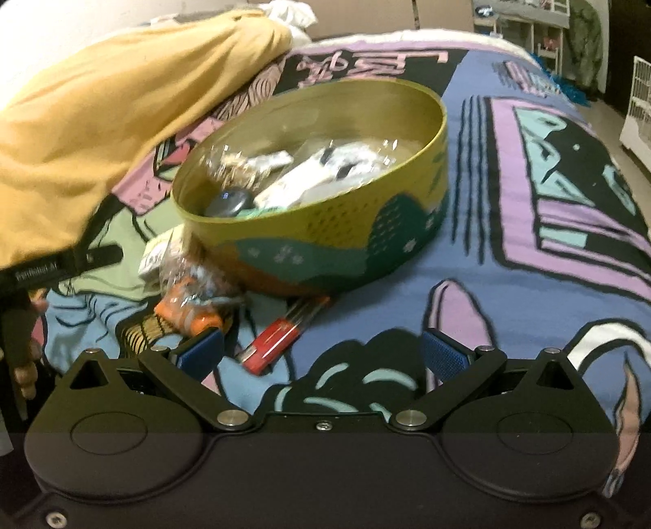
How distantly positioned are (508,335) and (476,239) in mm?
91

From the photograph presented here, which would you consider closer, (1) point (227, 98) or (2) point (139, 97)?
(2) point (139, 97)

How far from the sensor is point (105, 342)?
0.253m

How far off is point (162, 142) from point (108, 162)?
119mm

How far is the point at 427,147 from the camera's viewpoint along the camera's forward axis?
0.614 feet

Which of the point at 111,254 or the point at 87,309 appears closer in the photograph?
the point at 87,309

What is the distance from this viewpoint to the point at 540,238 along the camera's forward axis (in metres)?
0.211

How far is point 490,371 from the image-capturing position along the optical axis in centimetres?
7.0

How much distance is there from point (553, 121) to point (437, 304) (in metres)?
0.355

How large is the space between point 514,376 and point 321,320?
16.0 cm

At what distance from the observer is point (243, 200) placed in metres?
0.305

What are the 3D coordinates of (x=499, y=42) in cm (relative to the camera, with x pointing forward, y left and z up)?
(62.1, -52.2, 63.5)

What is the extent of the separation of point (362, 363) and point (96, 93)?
610 millimetres

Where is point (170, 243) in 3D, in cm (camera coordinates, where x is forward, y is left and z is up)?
(28.7, 15.9, 1.3)

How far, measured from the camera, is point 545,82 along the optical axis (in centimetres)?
41.9

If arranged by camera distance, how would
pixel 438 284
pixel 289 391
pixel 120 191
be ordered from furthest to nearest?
1. pixel 120 191
2. pixel 438 284
3. pixel 289 391

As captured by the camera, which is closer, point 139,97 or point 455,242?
point 455,242

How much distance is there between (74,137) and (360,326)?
564 mm

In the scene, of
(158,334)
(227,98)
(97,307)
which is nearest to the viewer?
(158,334)

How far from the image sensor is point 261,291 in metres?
0.247

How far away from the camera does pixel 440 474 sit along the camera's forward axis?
0.039 m

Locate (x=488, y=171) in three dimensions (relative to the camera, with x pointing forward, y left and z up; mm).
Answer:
(277, -172, 88)

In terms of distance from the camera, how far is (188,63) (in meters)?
0.502
